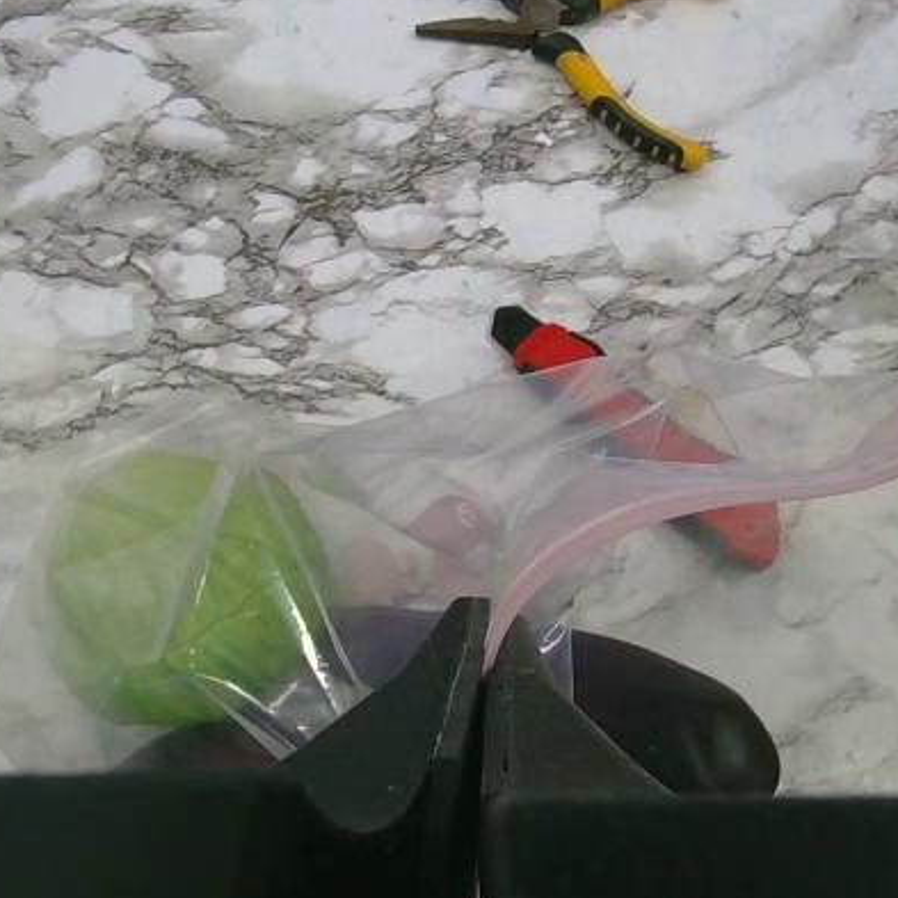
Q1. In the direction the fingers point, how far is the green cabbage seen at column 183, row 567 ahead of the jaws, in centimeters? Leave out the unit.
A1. 8.9

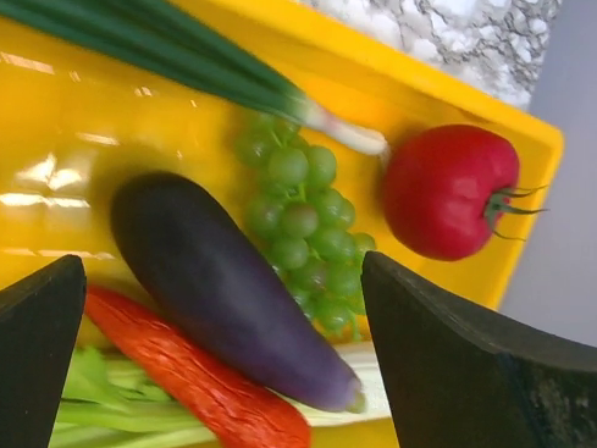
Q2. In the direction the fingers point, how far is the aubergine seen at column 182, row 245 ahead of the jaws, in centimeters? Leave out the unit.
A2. 3.0

